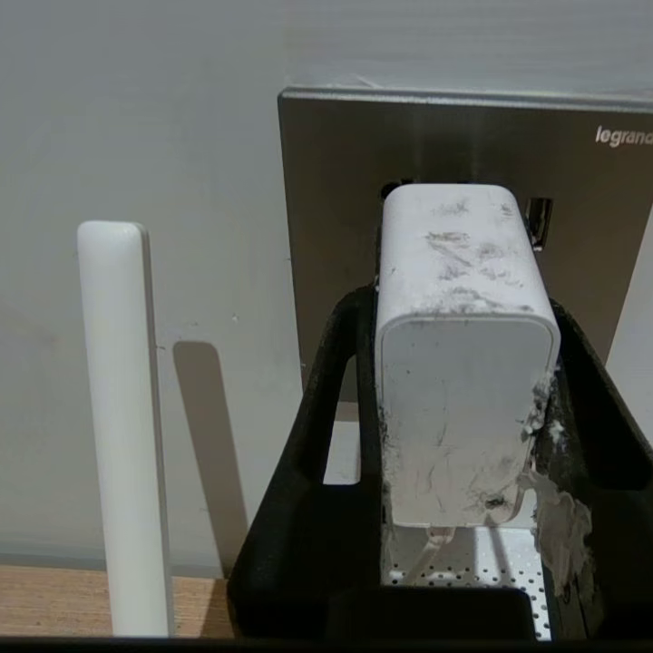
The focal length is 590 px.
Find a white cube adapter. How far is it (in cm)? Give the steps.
Position in the image: (465, 320)
Endpoints: (375, 355), (557, 355)
Apparent size = 557 - 375 = 182 px
Real size: about 2.9 cm
Distance from the camera = focal length * real size / apparent size = 590 * 2.9 / 182 = 9.4 cm
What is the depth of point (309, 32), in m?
0.129
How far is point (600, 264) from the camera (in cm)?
14.8
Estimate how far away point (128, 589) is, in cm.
13.8
